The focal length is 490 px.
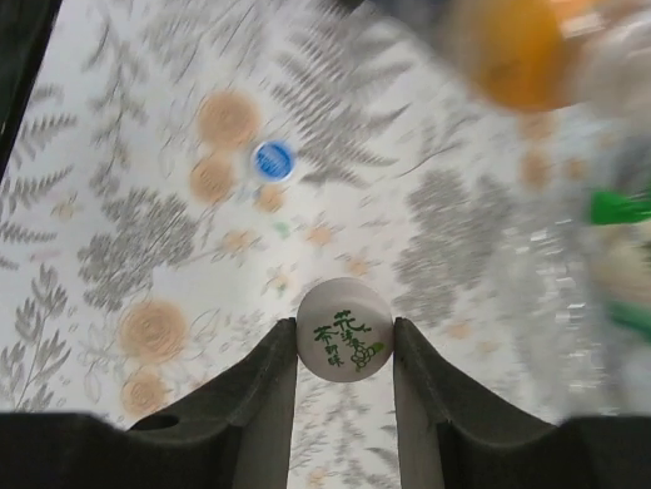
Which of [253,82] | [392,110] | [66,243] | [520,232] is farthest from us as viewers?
[520,232]

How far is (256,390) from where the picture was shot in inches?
3.57

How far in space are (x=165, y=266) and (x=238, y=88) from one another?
12.7cm

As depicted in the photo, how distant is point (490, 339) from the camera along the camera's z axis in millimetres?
379

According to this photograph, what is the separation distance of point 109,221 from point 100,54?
103mm

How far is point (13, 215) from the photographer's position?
305 mm

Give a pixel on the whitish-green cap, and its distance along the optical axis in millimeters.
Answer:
(344,325), 142 millimeters

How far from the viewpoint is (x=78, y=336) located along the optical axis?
313mm

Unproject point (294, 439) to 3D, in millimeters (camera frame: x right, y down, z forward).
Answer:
(-6, 37, 92)

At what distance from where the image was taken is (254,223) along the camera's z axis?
1.108ft

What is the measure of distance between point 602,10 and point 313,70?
238 mm

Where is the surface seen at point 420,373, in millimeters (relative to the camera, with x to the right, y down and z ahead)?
(19, 26, 99)

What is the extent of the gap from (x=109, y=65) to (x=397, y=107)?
0.19 metres

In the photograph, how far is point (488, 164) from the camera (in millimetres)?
379

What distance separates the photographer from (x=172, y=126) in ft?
1.07

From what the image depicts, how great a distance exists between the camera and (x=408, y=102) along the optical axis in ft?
1.19

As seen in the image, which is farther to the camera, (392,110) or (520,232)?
(520,232)

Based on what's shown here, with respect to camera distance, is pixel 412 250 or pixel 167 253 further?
pixel 412 250
